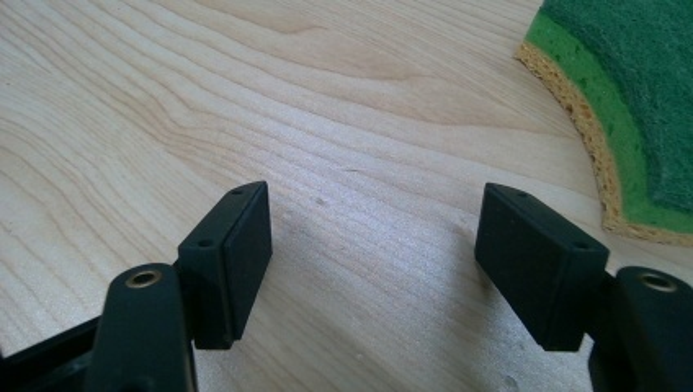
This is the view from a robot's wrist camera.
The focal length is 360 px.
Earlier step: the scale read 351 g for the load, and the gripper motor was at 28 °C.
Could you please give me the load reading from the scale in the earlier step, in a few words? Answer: 351 g
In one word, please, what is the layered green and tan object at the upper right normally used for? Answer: Cleaning
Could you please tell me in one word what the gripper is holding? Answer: Nothing
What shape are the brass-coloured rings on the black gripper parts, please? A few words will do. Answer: Round, like small circles
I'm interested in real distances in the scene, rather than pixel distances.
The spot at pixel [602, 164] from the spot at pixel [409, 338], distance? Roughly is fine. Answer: 9 cm
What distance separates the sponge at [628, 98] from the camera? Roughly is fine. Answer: 11 cm
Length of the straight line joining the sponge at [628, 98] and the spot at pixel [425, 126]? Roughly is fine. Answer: 6 cm
